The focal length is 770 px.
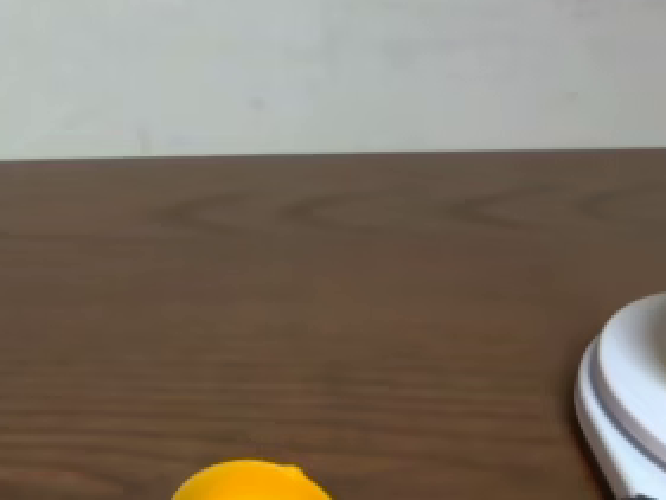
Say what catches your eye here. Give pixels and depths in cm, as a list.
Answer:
- pale wall (238,8): 56.0 cm

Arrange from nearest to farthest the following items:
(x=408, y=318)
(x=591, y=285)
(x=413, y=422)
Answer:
1. (x=413, y=422)
2. (x=408, y=318)
3. (x=591, y=285)

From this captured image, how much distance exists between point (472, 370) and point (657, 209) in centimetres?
24.4

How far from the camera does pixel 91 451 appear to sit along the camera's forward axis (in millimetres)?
326

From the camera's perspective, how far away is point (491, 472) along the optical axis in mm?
332

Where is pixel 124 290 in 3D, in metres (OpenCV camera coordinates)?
(-0.122, 0.024, 0.438)

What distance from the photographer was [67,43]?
0.555m

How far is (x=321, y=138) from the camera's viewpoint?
61.8cm

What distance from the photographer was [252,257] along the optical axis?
1.569ft

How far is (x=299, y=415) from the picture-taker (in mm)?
355

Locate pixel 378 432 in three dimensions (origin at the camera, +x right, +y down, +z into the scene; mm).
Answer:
(19, 82, 348)

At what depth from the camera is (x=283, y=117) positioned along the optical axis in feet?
1.984

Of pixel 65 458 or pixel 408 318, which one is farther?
pixel 408 318

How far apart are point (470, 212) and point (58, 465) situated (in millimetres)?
334

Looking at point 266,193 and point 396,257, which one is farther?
point 266,193

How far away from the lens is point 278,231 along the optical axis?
51.1 cm

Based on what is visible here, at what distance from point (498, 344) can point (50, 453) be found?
231mm

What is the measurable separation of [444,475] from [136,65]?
388 millimetres
